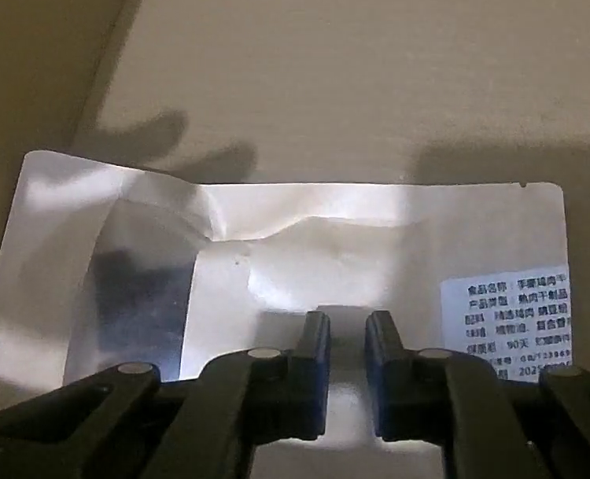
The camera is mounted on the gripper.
Question: Distance from camera: which is greater, the surface at (210, 399) or the surface at (197, 78)?
Options: the surface at (210, 399) | the surface at (197, 78)
Answer: the surface at (197, 78)

Question: The surface at (68, 410) is how far from the camera?
Options: 79mm | 166mm | 37mm | 18mm
Answer: 79mm

Question: Of the surface at (588, 319) and the surface at (214, 81), which is a longer way from the camera?
Options: the surface at (214, 81) | the surface at (588, 319)
Answer: the surface at (214, 81)

